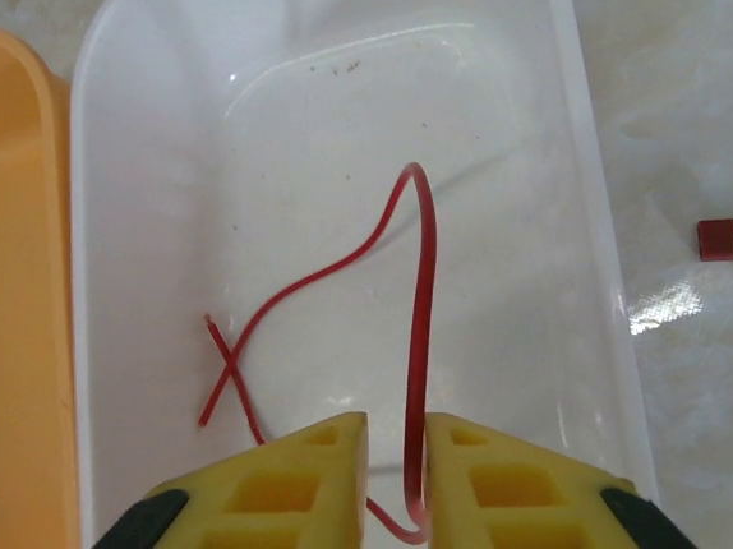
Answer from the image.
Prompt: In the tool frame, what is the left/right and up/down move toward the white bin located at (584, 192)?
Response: 1.8 inches right, 1.3 inches up

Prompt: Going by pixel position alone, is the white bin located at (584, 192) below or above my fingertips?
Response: above

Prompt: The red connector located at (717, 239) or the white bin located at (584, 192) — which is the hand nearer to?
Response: the white bin

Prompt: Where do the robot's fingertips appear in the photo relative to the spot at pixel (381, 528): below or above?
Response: above

